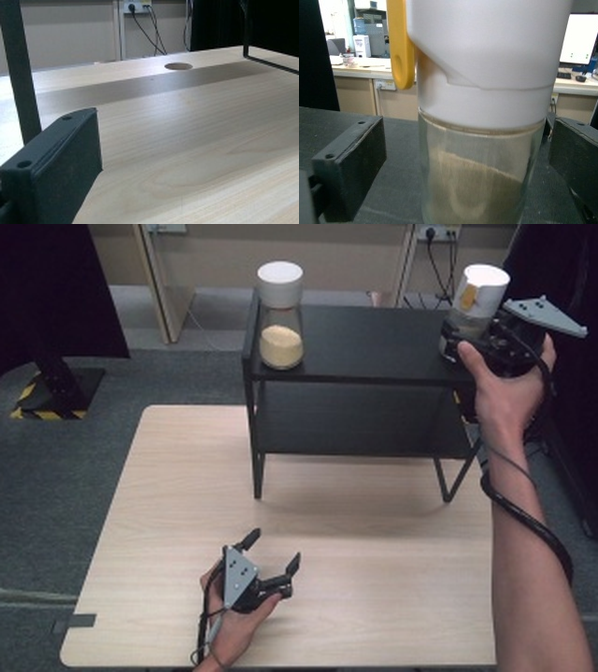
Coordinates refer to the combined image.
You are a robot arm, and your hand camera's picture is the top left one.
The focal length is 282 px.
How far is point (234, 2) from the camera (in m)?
1.28
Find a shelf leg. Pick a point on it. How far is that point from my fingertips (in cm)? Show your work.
Where the fingertips would meet: at (214, 120), depth ≈ 11.4 cm
Shelf leg: at (13, 43), depth ≈ 21.9 cm
Forward = object depth − fingertip depth = 21.9 − 11.4 = 10.5 cm
Right of the fingertips ≈ -14.9 cm
Down from the fingertips ≈ -5.3 cm
Straight-line distance = √(forward² + right² + down²) = √(10.5² + (-14.9)² + (-5.3)²) = 19.0 cm
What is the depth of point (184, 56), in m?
0.78
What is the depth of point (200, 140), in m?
0.35
